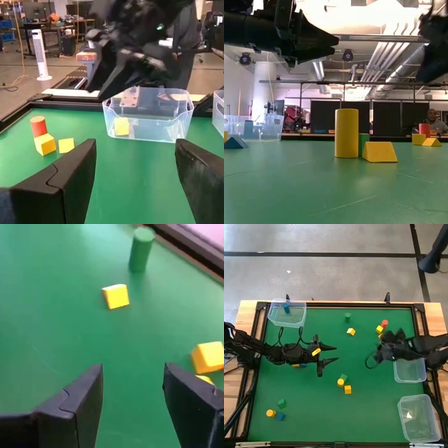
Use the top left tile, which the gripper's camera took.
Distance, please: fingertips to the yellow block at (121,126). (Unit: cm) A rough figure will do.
33
